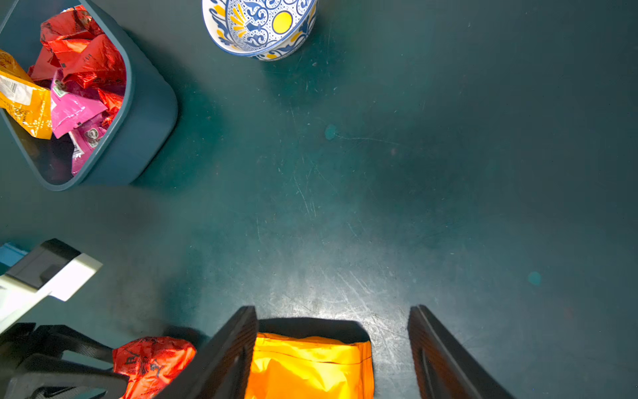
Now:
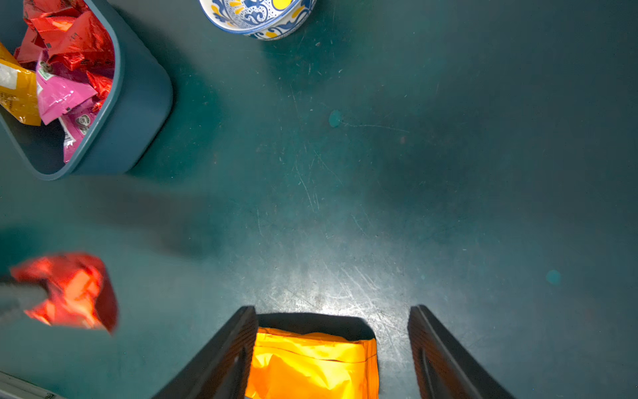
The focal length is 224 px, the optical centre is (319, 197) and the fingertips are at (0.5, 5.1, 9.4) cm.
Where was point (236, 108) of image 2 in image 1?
[238, 122]
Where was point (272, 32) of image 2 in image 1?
[273, 54]
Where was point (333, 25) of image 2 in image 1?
[328, 47]
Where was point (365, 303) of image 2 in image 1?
[360, 307]
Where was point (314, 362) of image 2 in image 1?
[311, 365]
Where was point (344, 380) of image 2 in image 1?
[340, 381]
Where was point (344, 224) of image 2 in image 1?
[340, 231]
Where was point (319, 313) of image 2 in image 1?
[316, 317]
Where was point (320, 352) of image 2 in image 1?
[317, 355]
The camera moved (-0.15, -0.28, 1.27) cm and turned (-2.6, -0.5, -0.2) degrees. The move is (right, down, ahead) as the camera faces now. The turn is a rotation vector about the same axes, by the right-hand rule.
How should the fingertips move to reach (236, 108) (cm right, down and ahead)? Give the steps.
Match in image 1: (238, 122)
Lens distortion: small
With the camera's turn undone = (238, 122) rotated by (2.6, 0.5, 0.2) degrees = (239, 110)
Disparity in x = 239 - 236 = 3 px, too small to triangulate
Depth ≈ 25.1 cm
Right of the camera ≈ -9.3 cm
Down from the camera ≈ -9.3 cm
Offset = (right, down, depth) - fingertips = (-9.3, -9.3, 25.1) - (0.5, 5.1, 9.4) = (-9.8, -14.4, 15.7) cm
Would the fingertips close on that exact spot? no
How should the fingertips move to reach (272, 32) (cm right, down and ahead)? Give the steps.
Match in image 1: (273, 54)
Lens distortion: small
With the camera's turn undone = (273, 54) rotated by (2.6, 0.5, 0.2) degrees = (274, 39)
Disparity in y = 39 - 32 = 7 px, too small to triangulate
Depth ≈ 20.6 cm
Right of the camera ≈ -4.3 cm
Down from the camera ≈ -14.2 cm
Offset = (right, down, depth) - fingertips = (-4.3, -14.2, 20.6) - (0.5, 5.1, 9.4) = (-4.8, -19.3, 11.2) cm
Would the fingertips close on that exact spot? no
